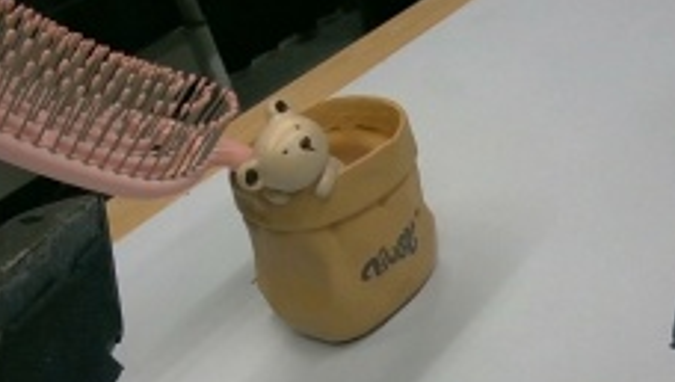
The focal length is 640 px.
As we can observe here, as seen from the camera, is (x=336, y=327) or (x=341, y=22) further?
(x=341, y=22)

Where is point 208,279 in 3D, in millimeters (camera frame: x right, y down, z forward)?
(-69, 48, 344)

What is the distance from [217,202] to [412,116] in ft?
0.464

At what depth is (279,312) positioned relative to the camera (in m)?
0.278

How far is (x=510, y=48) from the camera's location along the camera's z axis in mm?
484

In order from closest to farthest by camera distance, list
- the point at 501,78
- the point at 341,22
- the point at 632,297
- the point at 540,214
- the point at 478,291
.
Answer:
the point at 632,297, the point at 478,291, the point at 540,214, the point at 501,78, the point at 341,22

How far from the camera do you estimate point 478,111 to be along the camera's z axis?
1.381 feet

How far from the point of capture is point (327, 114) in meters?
0.300

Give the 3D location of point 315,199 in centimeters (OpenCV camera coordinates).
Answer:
(-0.8, 0.4, 23.8)

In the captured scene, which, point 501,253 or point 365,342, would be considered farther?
point 501,253

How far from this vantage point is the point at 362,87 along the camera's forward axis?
0.499 m

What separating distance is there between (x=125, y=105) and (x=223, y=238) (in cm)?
17.3

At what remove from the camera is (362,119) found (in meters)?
0.294

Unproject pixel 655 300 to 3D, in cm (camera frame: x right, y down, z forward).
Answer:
(12.7, 4.3, 24.9)

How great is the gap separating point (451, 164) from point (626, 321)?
0.506ft

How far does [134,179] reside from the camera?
19.8 cm

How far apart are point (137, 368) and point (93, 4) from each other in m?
1.624

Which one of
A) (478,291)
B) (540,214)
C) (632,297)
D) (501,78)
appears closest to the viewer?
(632,297)

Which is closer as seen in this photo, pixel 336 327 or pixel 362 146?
pixel 336 327

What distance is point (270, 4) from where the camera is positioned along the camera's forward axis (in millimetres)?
2356

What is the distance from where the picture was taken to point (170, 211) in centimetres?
41.9

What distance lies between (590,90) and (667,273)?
0.174 m
